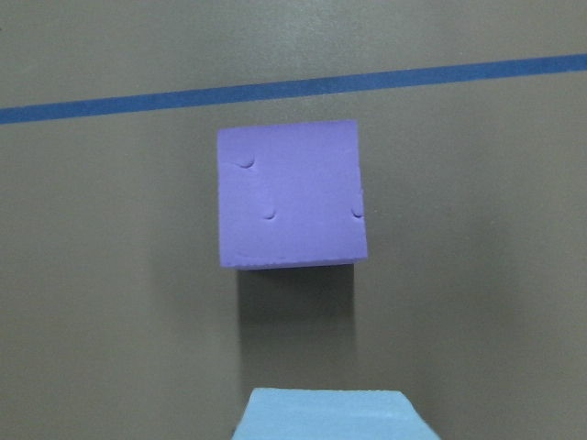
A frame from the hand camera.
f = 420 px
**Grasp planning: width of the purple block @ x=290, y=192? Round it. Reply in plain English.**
Just about 6 cm.

